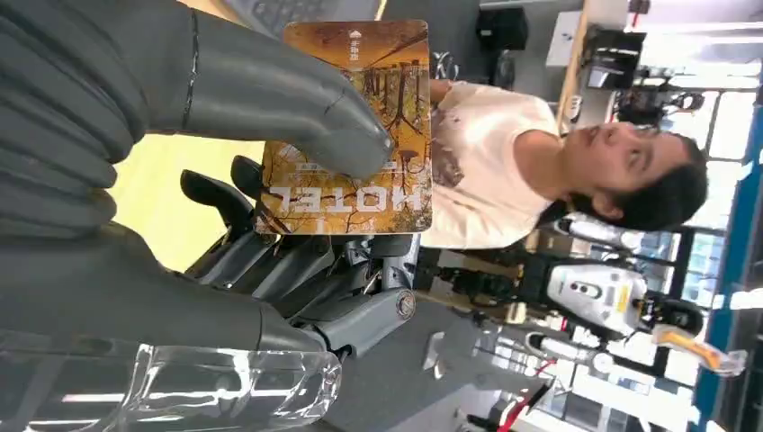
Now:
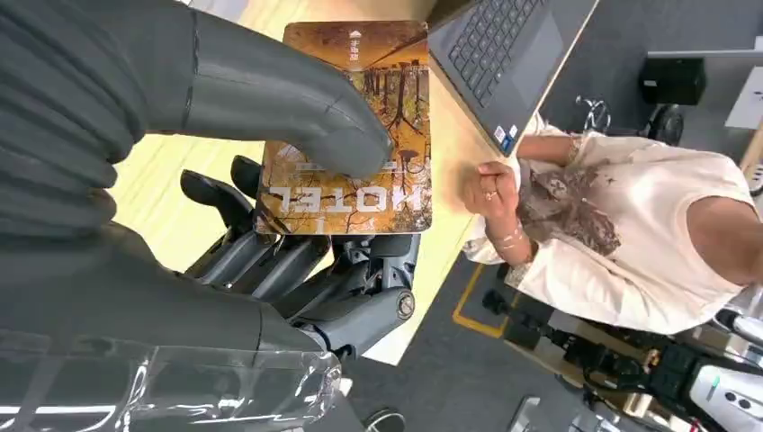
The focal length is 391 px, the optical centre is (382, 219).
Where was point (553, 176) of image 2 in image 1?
hidden
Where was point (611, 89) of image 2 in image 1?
[455, 41]
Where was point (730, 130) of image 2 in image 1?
[550, 68]
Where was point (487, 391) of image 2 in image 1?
[396, 338]
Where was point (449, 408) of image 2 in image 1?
[364, 362]
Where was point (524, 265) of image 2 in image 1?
hidden
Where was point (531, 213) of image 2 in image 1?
hidden
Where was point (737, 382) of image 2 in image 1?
[577, 274]
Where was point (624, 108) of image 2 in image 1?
[469, 57]
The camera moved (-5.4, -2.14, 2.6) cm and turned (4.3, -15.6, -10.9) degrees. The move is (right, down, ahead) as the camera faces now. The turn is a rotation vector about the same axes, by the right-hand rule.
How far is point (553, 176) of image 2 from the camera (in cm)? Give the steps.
Match in image 1: hidden, so can't triangulate
Depth by eye ~ 87.8 cm
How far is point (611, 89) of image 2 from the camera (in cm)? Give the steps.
Match in image 1: (455, 41)
Lens distortion: small
Without the rotation = (455, 41) rotated by (-4.3, 15.6, 10.9) degrees = (603, 87)
Disparity in x = 603 - 611 = -8 px, too small to triangulate
Depth by eye ~ 238.6 cm
